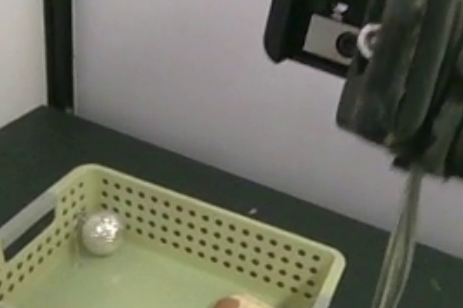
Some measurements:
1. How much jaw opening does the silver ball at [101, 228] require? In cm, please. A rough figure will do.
It measures about 4 cm.
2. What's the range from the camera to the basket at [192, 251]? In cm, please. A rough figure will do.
72 cm or so.
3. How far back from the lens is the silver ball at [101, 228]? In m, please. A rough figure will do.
I'd estimate 0.70 m.
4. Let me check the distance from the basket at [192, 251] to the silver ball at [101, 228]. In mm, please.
Best guess: 96 mm.
